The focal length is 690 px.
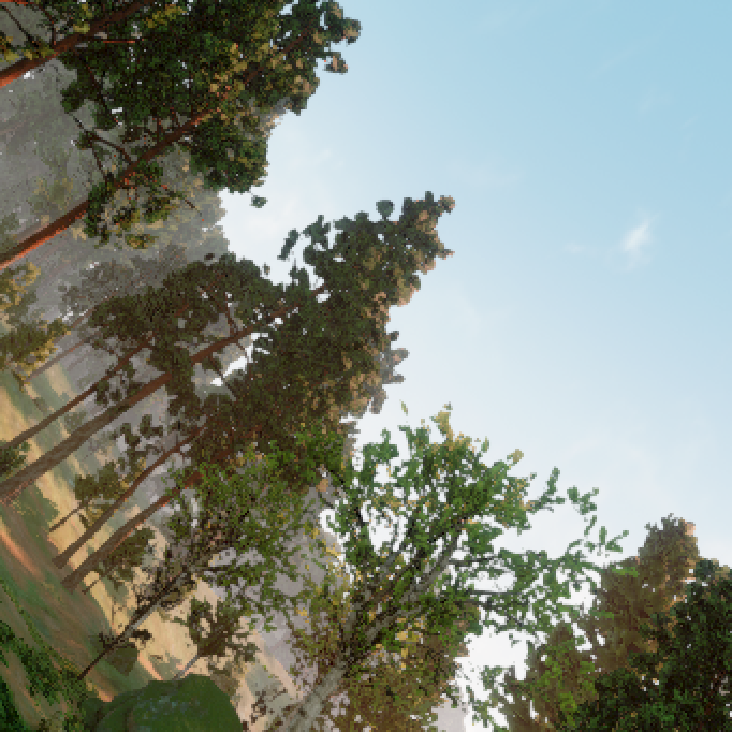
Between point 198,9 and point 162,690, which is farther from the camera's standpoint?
point 198,9

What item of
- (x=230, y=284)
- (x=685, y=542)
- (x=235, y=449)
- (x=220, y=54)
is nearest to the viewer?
(x=220, y=54)

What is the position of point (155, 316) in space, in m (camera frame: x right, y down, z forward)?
(-16.74, -4.05, 52.36)

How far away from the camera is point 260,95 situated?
4398 cm

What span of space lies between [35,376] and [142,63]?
49.2 m

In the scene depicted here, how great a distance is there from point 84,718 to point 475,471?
72.4 feet

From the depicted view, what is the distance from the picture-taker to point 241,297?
56629mm

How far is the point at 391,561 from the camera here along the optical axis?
40018 millimetres

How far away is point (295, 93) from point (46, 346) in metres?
31.3

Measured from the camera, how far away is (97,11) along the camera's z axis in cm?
3421

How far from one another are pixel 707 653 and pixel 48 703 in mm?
27546

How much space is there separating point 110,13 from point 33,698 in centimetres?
3309

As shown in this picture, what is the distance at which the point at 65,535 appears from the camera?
57.1 m

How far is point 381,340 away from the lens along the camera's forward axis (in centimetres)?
5498

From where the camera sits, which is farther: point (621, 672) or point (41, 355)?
point (41, 355)

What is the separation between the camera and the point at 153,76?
34502mm

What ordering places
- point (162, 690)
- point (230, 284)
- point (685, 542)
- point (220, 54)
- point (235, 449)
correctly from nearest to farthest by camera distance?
1. point (162, 690)
2. point (220, 54)
3. point (235, 449)
4. point (230, 284)
5. point (685, 542)

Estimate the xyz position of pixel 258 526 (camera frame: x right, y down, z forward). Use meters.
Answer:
(-6.51, 8.91, 41.15)

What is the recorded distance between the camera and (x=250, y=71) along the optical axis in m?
44.3

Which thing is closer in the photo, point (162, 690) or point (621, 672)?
point (162, 690)

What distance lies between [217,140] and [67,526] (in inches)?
1489

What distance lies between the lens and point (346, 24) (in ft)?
143

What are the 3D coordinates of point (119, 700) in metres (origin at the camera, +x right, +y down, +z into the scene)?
(-11.00, 14.24, 31.50)
